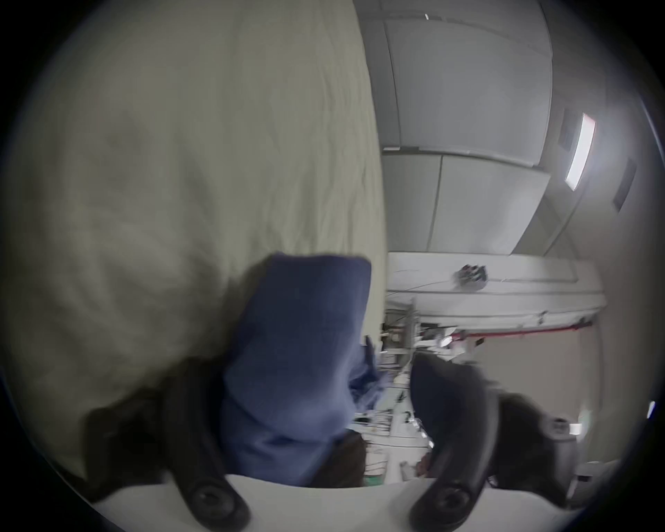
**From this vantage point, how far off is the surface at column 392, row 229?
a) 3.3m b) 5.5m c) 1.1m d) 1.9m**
d

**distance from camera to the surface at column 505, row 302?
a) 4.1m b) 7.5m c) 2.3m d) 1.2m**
c

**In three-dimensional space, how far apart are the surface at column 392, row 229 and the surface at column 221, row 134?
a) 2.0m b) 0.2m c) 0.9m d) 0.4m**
a

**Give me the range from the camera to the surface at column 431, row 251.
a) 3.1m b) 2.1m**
b

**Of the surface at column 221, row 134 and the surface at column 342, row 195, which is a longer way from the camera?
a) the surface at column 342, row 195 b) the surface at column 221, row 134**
a

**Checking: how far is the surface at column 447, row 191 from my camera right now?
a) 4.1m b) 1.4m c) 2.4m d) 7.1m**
b

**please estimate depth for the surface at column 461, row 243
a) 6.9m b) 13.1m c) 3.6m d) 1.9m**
d

